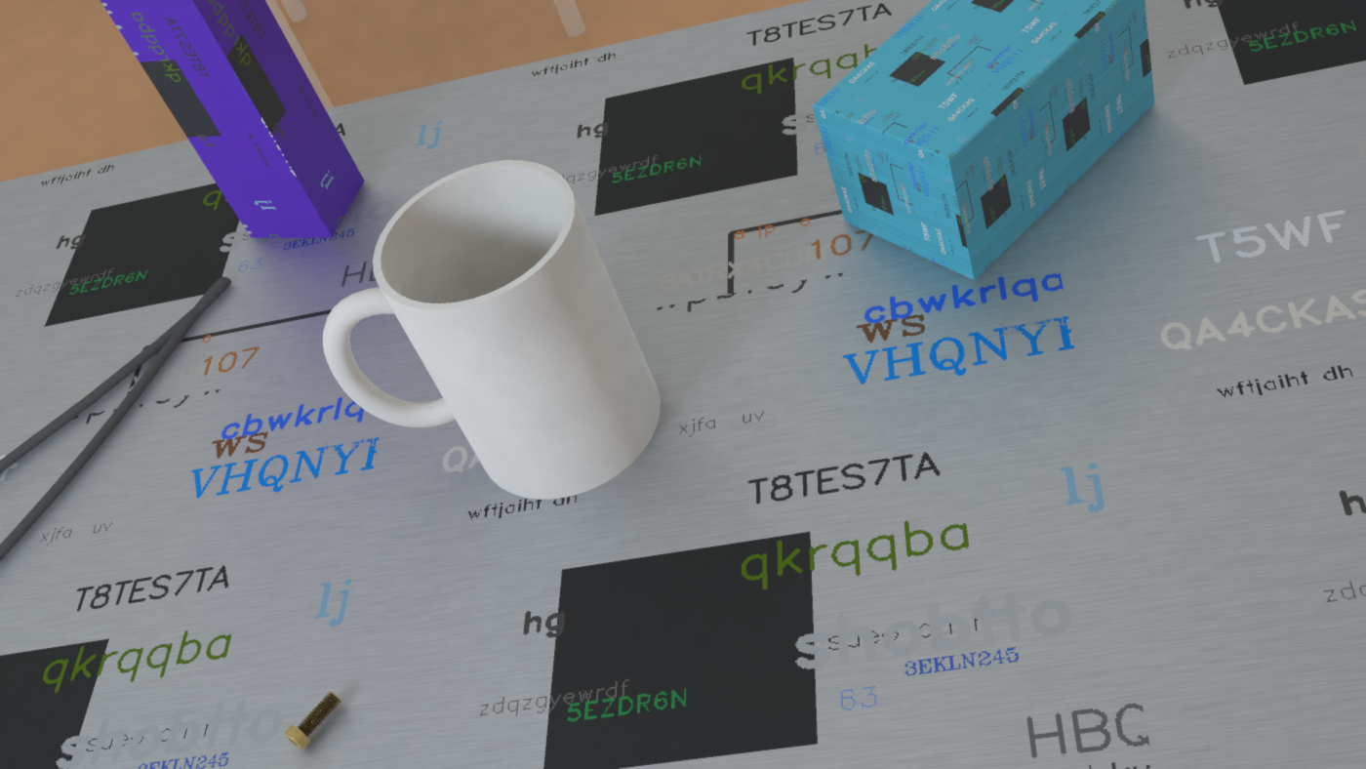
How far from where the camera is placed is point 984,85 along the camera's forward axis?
2.062ft

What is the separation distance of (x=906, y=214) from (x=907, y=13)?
0.17m

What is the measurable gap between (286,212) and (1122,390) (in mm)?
404

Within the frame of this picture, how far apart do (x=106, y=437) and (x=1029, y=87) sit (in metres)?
0.43

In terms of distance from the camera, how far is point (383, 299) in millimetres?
601

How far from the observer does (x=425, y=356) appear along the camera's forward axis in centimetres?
59.5

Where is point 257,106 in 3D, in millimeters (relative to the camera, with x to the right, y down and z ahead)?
(-189, -123, 734)

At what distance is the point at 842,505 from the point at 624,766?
0.12 m

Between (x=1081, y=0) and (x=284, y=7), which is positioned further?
(x=284, y=7)

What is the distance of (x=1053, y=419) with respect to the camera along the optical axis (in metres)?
0.59

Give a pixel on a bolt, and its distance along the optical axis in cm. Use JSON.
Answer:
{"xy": [311, 721], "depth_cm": 58.8}

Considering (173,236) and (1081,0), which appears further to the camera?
(173,236)

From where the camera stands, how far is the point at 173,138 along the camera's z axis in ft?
8.32

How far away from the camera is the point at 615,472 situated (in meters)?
0.63

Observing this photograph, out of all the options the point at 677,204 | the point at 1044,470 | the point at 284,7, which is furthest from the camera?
the point at 284,7

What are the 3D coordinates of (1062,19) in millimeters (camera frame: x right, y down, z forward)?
(148, -142, 642)

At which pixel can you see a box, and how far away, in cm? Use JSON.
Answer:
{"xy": [983, 119], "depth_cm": 61.6}

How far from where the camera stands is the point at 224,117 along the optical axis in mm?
744

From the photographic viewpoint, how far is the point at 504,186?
2.023ft
